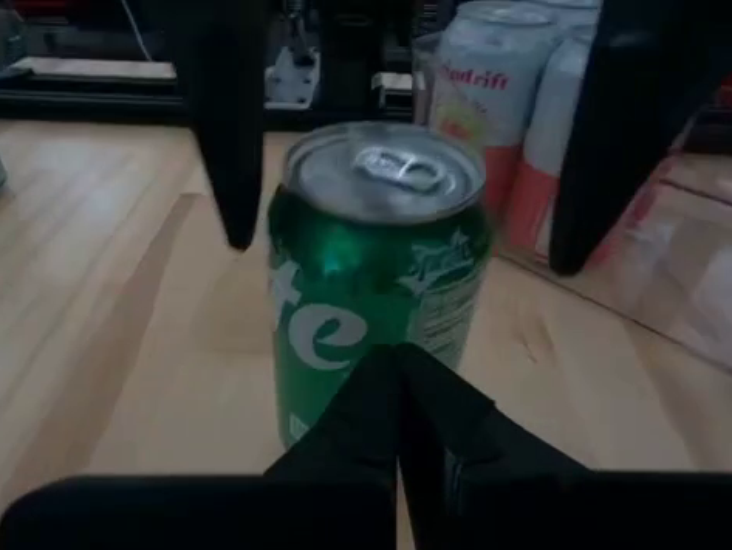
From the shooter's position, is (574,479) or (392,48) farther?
(392,48)

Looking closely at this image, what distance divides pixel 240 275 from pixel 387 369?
21.3 centimetres

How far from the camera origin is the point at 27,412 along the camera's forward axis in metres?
0.206

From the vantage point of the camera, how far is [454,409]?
2.89 inches

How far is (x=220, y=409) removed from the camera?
0.214 m

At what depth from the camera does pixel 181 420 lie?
208mm

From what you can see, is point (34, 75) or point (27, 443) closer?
point (27, 443)

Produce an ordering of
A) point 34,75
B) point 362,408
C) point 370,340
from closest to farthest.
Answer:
point 362,408 → point 370,340 → point 34,75

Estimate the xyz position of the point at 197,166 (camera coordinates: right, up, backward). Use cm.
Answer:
(-13.3, 8.5, -38.9)

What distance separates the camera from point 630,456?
0.209m

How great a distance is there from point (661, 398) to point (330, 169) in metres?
0.198

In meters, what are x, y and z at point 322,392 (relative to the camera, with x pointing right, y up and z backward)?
(-0.013, -0.034, -0.143)

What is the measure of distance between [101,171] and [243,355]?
23.2cm

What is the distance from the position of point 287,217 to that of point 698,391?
0.221m

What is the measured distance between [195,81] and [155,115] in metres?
0.391

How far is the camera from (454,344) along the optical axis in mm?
141

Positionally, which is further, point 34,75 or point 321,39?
point 34,75

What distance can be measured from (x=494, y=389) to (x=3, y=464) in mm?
207

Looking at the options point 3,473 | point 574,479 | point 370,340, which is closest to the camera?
point 574,479

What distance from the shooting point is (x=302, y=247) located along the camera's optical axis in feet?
0.393

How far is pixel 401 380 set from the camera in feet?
0.280

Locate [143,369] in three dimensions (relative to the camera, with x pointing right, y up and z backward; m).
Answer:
(-0.104, -0.044, -0.228)

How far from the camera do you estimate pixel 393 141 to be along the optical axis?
140 mm
